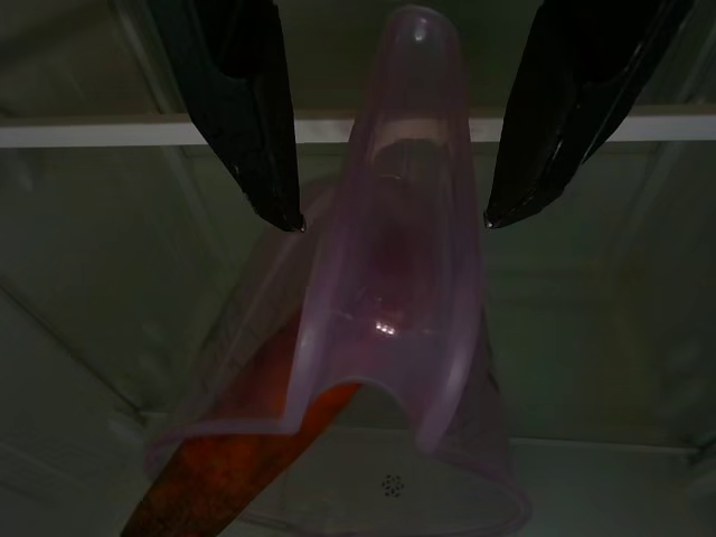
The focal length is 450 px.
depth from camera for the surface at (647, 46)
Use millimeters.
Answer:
approx. 62 millimeters
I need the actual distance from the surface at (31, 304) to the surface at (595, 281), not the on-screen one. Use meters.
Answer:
approx. 0.46 meters
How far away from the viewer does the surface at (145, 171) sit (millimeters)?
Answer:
approx. 368 millimeters
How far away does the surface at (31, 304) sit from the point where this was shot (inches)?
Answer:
approx. 11 inches
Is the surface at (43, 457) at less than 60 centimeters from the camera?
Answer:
yes
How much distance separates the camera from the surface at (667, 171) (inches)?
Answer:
approx. 14 inches
